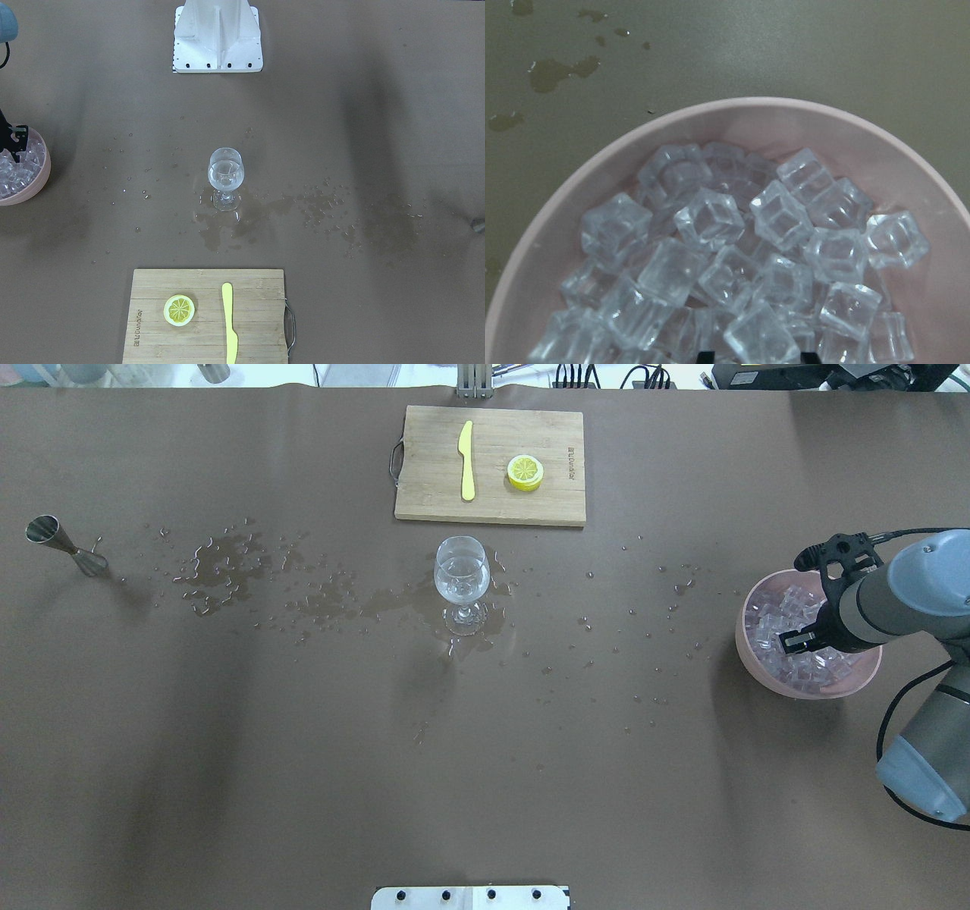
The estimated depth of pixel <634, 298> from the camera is 5.7 in.
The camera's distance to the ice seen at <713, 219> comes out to 6.1 in.
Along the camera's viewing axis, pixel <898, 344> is 7.0 in out.
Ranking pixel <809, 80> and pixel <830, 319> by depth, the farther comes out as pixel <809, 80>.
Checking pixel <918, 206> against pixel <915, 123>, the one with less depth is pixel <918, 206>.
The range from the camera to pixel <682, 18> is 9.2 in.
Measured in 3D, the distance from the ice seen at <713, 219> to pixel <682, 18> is 5.9 in.
